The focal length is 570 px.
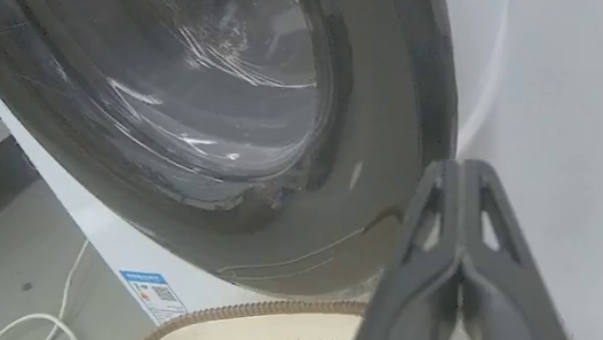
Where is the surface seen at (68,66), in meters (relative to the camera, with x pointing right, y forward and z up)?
(-0.195, 0.540, 0.090)

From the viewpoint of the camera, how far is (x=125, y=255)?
0.74 meters

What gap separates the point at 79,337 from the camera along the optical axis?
0.93m

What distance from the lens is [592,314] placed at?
1.522ft

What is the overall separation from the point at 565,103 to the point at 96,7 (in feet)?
1.32

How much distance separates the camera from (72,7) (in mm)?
529

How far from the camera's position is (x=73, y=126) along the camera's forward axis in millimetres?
556

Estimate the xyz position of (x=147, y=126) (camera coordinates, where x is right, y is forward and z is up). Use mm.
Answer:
(-132, 542, 39)

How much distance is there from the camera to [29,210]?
1.36 meters

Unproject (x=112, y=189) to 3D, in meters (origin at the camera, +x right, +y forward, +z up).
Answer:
(-0.166, 0.567, -0.017)

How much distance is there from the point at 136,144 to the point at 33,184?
102.5 centimetres

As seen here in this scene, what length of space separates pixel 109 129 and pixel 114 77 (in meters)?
0.05

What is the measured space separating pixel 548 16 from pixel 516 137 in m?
0.10

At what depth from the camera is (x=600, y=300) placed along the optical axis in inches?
17.74

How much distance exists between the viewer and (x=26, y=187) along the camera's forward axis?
1.47m

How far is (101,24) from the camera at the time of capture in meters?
0.54
